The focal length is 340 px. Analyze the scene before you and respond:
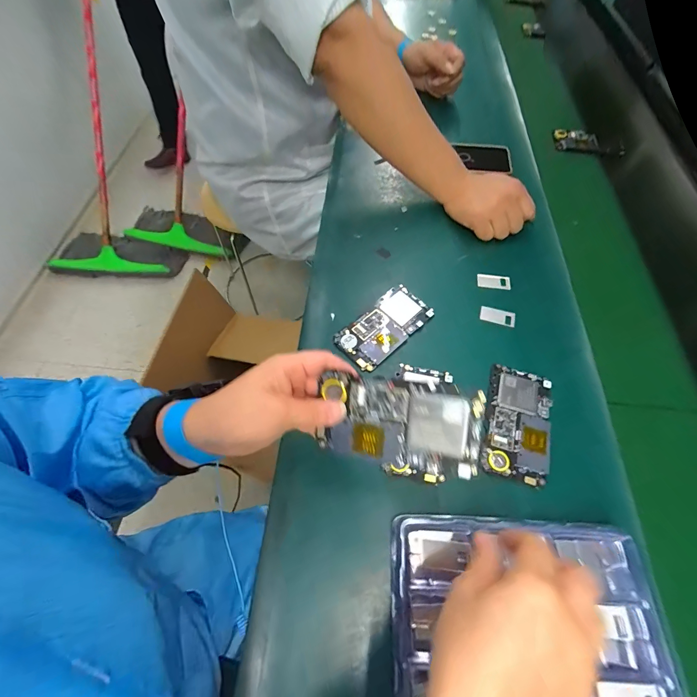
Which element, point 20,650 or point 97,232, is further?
point 97,232

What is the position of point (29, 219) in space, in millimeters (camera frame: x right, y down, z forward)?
(-969, -391, 1028)

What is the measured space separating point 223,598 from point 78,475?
0.236 metres

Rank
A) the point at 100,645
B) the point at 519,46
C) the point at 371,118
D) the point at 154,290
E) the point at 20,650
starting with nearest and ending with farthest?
the point at 20,650
the point at 100,645
the point at 371,118
the point at 519,46
the point at 154,290

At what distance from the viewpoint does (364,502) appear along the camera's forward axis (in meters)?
0.398

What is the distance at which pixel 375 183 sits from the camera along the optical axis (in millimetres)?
567

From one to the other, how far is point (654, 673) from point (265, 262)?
144.2cm

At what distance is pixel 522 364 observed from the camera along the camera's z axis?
40.4cm

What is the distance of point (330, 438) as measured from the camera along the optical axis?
273 millimetres

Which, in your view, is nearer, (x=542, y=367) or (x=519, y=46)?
(x=542, y=367)

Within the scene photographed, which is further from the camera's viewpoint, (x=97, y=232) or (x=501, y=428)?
(x=97, y=232)

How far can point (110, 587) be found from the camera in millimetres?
208

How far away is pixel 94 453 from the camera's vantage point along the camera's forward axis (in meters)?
0.267

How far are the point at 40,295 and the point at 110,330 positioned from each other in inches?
10.61

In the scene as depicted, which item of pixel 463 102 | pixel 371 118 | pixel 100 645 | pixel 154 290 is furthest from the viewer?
pixel 154 290

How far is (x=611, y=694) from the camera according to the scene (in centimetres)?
25.2

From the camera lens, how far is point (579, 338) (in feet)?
1.319

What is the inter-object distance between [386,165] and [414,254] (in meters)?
0.204

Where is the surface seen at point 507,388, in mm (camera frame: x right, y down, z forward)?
(182, 46, 387)

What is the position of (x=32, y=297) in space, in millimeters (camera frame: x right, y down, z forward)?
(-1172, -190, 1256)

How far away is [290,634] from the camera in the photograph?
29.1 centimetres

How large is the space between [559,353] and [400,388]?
256 mm

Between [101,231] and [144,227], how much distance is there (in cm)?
21.0
